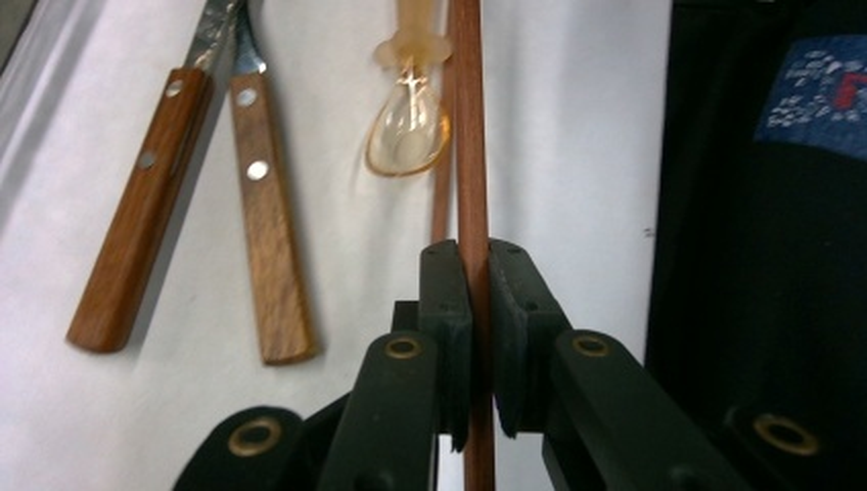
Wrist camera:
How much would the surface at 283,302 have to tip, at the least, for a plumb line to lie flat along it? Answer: 85°
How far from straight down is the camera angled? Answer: 15°
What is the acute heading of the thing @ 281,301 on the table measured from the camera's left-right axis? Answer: 76°
